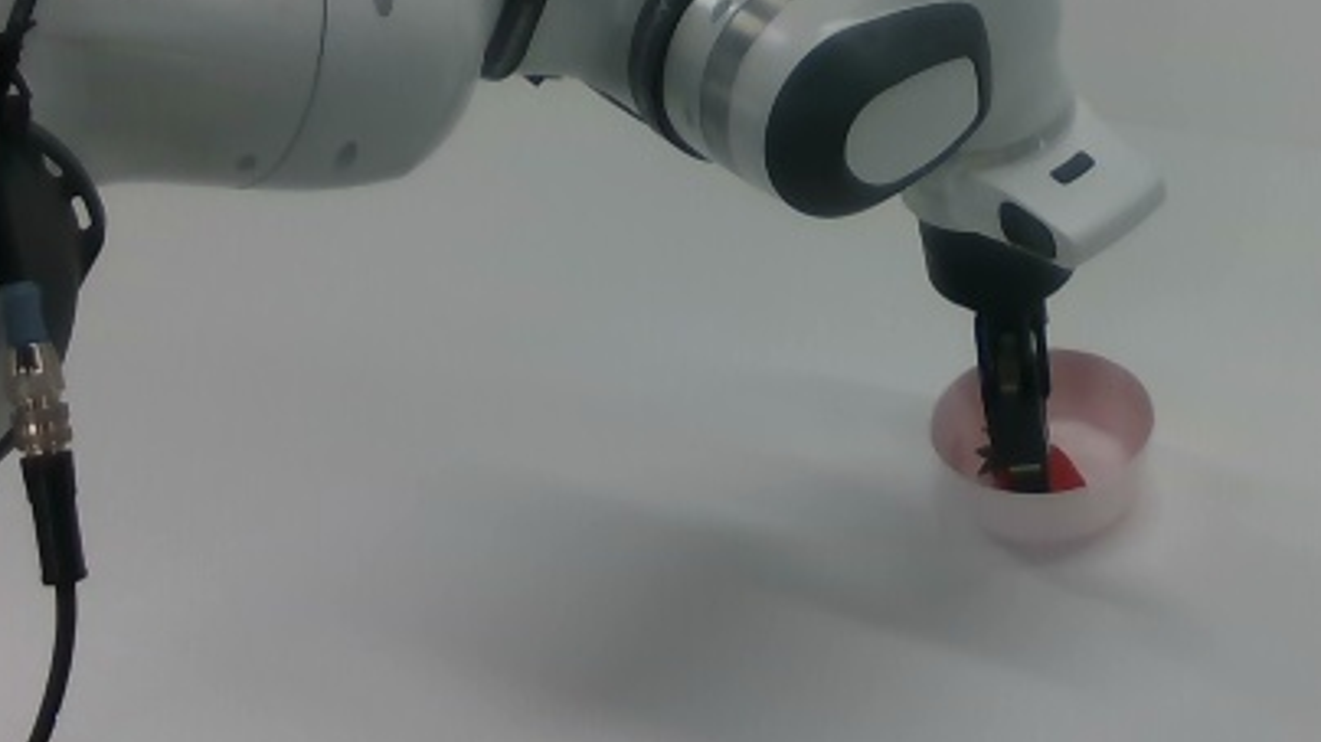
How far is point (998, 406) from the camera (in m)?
0.94
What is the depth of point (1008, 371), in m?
0.94
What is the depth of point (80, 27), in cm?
57.9
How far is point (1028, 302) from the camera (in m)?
0.94
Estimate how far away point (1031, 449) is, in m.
0.96
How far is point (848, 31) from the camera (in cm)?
79.4
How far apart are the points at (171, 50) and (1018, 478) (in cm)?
52.9
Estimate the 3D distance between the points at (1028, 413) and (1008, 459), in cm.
3.7
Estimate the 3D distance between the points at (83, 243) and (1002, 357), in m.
0.48
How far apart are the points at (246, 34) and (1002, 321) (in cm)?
43.9
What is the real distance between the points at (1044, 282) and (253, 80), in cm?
43.4
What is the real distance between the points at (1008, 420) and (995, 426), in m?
0.007
